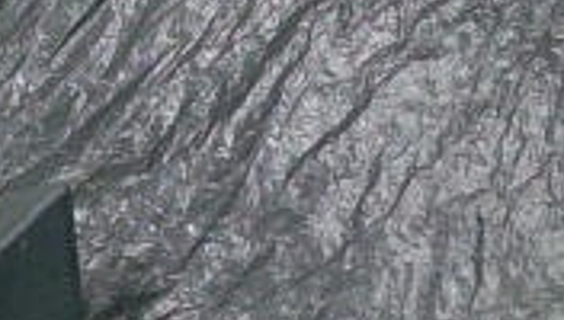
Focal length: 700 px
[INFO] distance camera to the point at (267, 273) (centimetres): 10.0
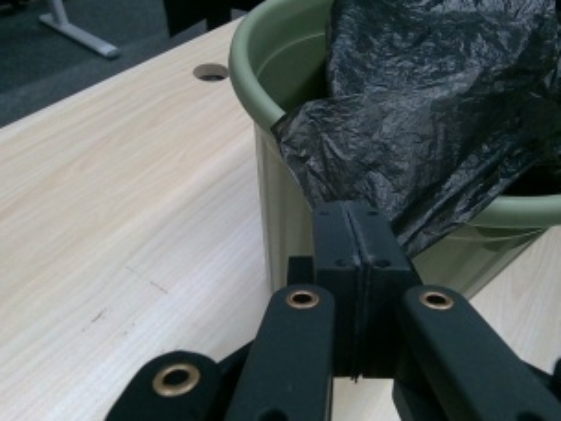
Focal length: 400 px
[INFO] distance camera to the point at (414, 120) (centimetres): 15.1
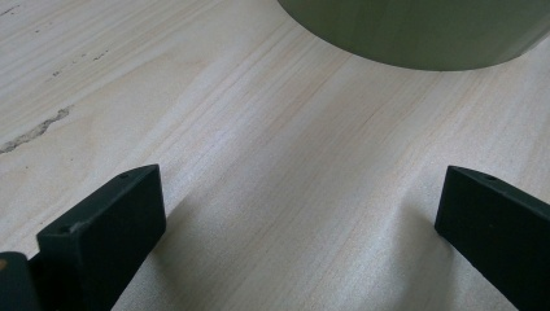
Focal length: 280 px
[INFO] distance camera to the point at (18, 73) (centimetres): 12.8
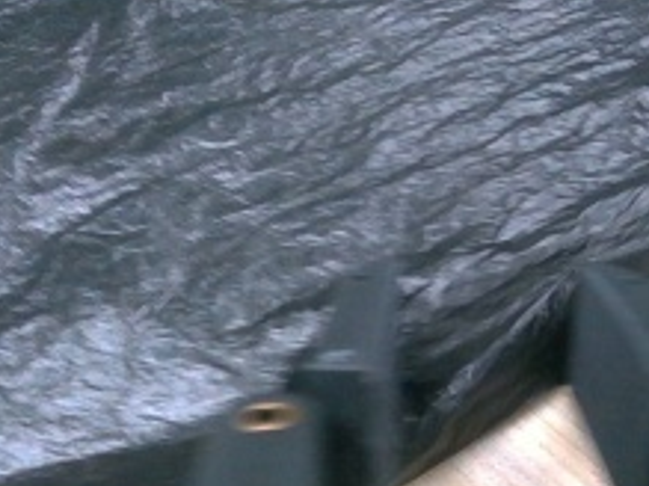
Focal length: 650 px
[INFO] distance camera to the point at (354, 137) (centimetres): 13.3
